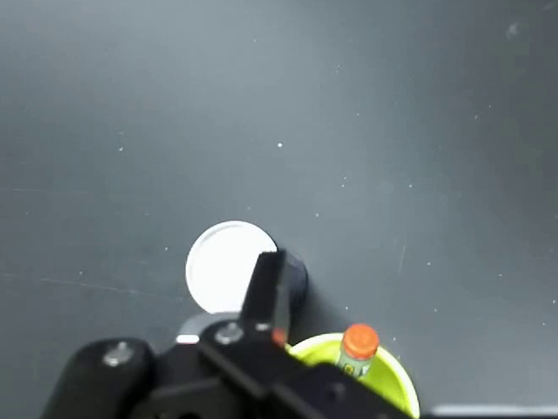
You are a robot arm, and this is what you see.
Distance of the marker at (x=357, y=351) relative to point (x=166, y=178), in m? Digits only.

0.223

How far off is the marker at (x=357, y=351) from whoever took this picture, in m? Digits only.

0.301

What is the distance between the camera and point (x=166, y=178), in m? Digits only.

0.466

Which is at less depth: point (x=437, y=180) or point (x=220, y=412)?

point (x=220, y=412)

What is the depth value of point (x=306, y=368), in m? Digits only.

0.099

how far away is point (x=269, y=339) from the camera in this shot
Give it in m. Digits only.

0.117

How far off is point (x=427, y=212) from whoever took this picture, in m? Digits only.

0.427

